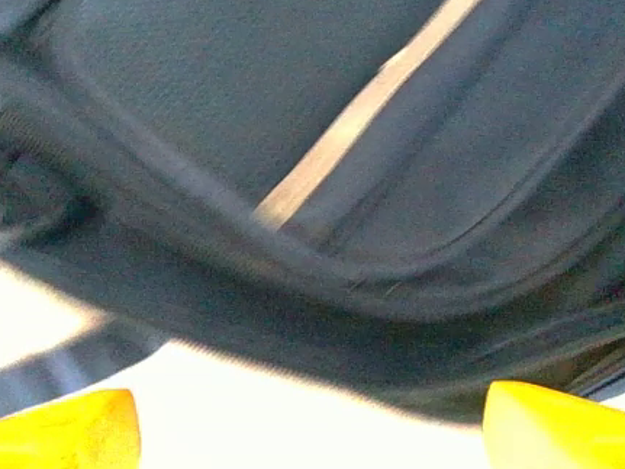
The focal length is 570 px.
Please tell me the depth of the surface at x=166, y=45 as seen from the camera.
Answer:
193 millimetres
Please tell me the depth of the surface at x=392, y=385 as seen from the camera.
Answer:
184 millimetres
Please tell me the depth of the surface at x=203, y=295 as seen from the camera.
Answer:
195 millimetres
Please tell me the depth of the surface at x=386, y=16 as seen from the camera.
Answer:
177 millimetres
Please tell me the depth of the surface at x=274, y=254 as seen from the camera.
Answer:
185 millimetres
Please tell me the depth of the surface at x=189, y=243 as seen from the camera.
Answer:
196 millimetres
